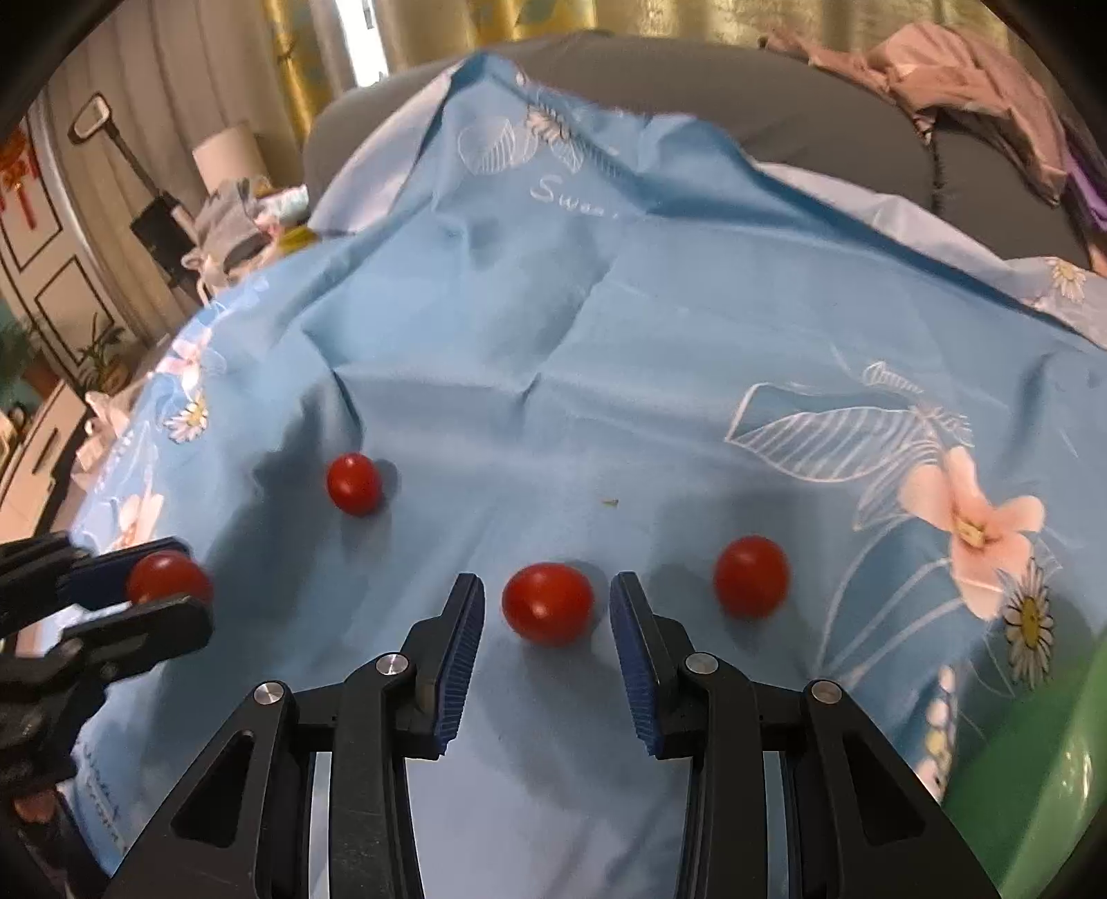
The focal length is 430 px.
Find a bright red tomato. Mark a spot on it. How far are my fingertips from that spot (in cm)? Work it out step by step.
Where the fingertips would meet: pixel (554, 591), depth ≈ 12.9 cm
Bright red tomato: pixel (547, 597), depth ≈ 13.0 cm
Forward = object depth - fingertip depth = 13.0 - 12.9 = 0.1 cm
Right of the fingertips ≈ -0.2 cm
Down from the fingertips ≈ 0.2 cm
Distance = √(forward² + right² + down²) = √(0.1² + (-0.2)² + 0.2²) = 0.3 cm
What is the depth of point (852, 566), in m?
0.128
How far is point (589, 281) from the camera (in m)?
0.246
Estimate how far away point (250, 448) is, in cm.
17.7
